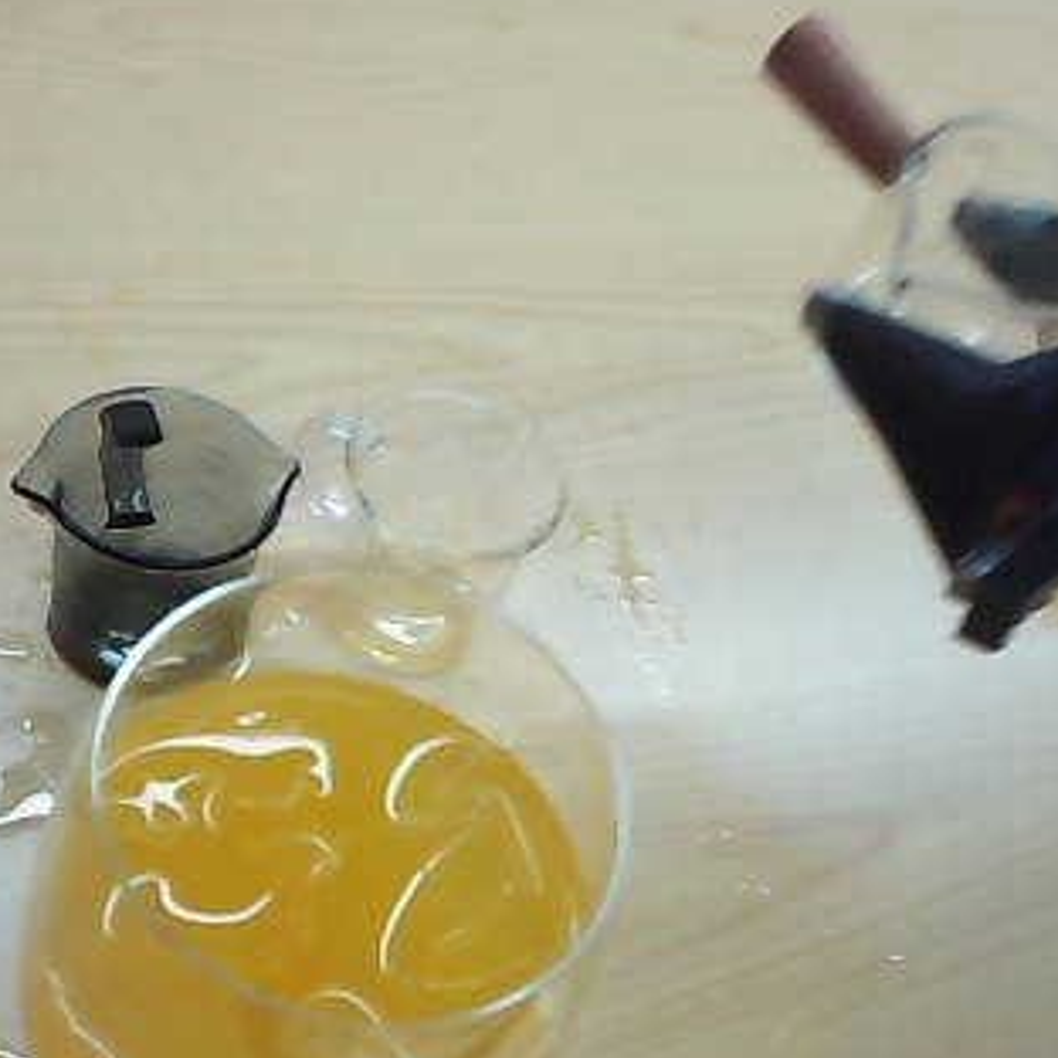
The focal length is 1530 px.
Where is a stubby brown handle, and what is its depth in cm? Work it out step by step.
Position in the image: (815, 72)
Opposite edges: (783, 33), (903, 153)
Size in pixels = √((903 - 783)² + (153 - 33)²) = 170 px
Actual size ≈ 4.5 cm
Distance from the camera = focal length × actual size / size in pixels = 1530 × 4.5 / 170 = 40.5 cm
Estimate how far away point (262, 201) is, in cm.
53.9
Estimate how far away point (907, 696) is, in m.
0.494
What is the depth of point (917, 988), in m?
0.431
